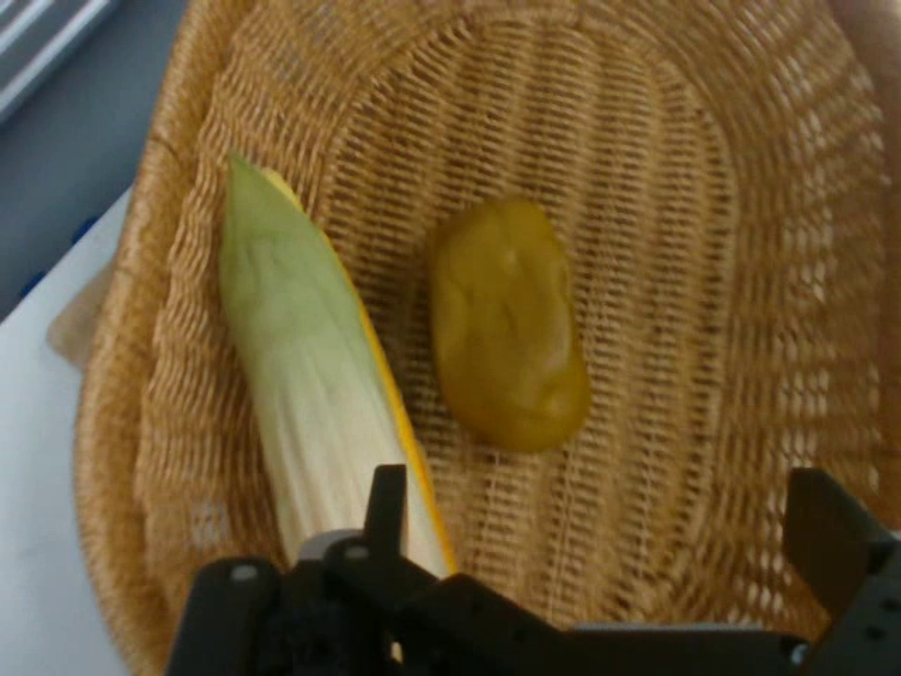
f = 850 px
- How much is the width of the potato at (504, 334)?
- I'd estimate 5.0 centimeters.
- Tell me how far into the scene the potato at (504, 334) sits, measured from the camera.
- Roughly 29.0 centimeters.
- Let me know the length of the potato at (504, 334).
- 9.0 centimeters end to end.
